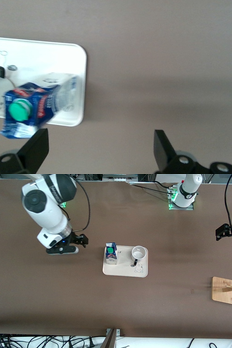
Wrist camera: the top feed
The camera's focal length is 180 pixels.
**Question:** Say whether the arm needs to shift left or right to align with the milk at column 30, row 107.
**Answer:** Left

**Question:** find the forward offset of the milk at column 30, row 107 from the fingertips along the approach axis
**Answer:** 119 mm

